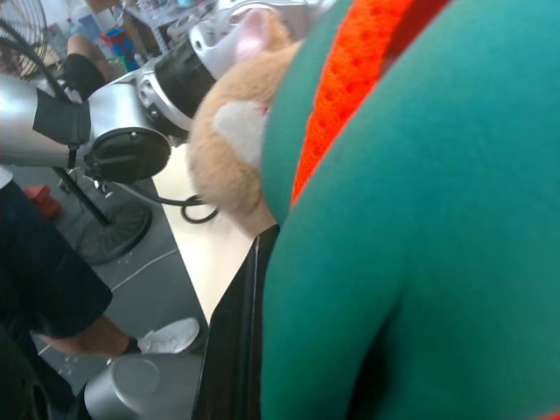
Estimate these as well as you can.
**Question:** Is the spot at <126, 87> less than 44 cm out from the lens? Write 1 for yes and 0 for no.
**Answer:** 1

**Question:** Work out how far the spot at <80, 158> is from the camera's viewpoint.
**Answer:** 25.4 cm

**Question:** how far away is the spot at <89, 113> from the camera in this shot
**Answer:** 24.9 cm

**Question:** distance camera the spot at <168, 403>
**Answer:** 37.7 cm

**Question:** the depth at the spot at <218, 312>?
**Answer:** 6.8 cm

**Question:** For this image, determine the depth of the spot at <19, 124>.
**Answer:** 23.8 cm

**Question:** What depth would a depth sensor at the camera report for the spot at <322, 284>?
**Answer:** 5.1 cm

**Question:** How long would a straight line from the spot at <89, 113> to the spot at <168, 403> be?
**Answer:** 31.2 cm

